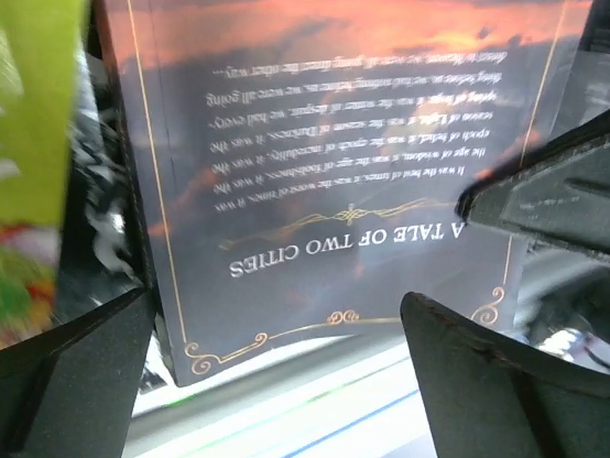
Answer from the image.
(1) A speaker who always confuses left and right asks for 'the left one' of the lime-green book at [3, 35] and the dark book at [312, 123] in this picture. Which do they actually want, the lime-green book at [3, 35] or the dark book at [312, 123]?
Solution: The dark book.
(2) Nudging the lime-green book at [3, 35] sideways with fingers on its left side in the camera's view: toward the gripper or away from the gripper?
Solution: Toward the gripper.
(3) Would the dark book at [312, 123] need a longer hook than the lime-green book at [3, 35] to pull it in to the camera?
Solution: Yes.
